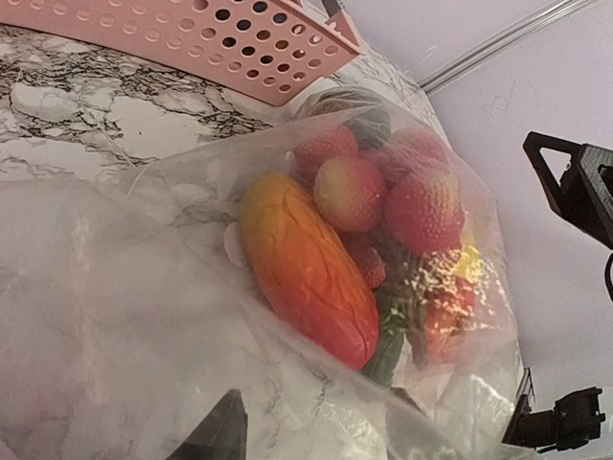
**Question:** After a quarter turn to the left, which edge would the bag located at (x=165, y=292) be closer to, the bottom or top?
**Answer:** bottom

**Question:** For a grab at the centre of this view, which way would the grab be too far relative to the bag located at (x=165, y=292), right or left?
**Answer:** right

